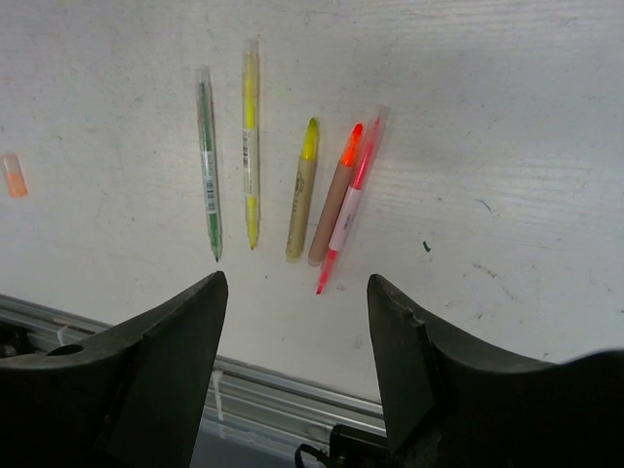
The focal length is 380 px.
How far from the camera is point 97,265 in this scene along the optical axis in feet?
1.237

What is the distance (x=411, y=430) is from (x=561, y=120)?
191 mm

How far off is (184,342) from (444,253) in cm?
19.5

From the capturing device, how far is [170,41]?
0.252 m

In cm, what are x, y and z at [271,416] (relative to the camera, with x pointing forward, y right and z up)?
(39.4, -4.2, -18.3)

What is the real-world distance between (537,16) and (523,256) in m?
0.133

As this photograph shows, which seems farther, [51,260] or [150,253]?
[51,260]

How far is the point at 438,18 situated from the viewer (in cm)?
19.9

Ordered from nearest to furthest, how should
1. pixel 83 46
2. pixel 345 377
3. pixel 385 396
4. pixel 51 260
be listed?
pixel 385 396 → pixel 83 46 → pixel 345 377 → pixel 51 260

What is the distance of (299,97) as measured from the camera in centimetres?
24.0

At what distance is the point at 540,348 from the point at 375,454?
0.189 meters

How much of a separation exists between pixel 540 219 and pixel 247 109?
193mm

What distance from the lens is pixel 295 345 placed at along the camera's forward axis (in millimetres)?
334

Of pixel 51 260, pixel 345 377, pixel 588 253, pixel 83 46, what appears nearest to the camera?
pixel 588 253

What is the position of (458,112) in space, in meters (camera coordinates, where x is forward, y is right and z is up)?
(0.215, 0.083, 0.072)

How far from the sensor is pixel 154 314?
0.333ft

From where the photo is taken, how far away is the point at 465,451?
6.3cm

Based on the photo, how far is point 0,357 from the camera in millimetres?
488

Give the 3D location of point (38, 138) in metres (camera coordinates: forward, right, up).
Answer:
(0.328, -0.238, 0.088)

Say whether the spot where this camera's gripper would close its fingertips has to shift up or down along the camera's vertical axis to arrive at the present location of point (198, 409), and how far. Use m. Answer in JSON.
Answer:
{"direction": "down", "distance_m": 0.035}

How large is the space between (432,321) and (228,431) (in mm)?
405

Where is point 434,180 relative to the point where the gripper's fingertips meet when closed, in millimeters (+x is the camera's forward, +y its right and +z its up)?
(86, 82, 53)

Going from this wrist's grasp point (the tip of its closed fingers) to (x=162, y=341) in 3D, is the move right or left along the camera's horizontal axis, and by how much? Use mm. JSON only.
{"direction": "left", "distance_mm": 28}

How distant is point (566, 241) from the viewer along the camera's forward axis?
22.5cm

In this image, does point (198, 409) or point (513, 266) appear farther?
point (513, 266)

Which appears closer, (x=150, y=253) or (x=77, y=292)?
(x=150, y=253)

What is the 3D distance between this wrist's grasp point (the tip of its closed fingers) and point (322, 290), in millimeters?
147
